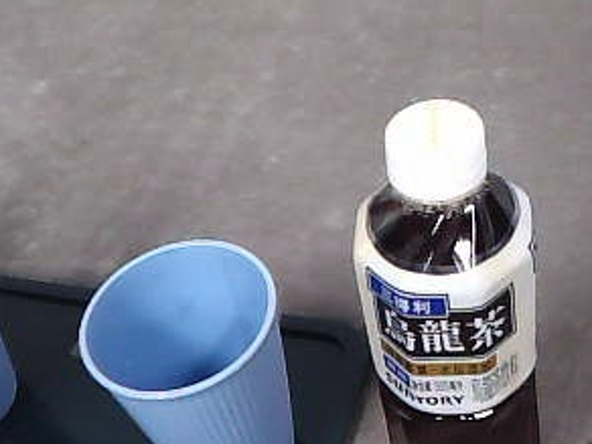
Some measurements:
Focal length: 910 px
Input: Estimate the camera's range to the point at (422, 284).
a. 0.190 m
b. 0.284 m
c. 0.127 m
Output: b.
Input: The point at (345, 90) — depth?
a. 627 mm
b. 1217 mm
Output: a.
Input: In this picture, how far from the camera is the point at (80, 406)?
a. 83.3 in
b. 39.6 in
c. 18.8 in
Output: c.
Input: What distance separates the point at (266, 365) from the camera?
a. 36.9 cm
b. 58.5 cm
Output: a.
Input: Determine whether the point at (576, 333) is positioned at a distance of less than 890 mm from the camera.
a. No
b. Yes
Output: b.
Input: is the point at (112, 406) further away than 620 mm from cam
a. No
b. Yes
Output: a.
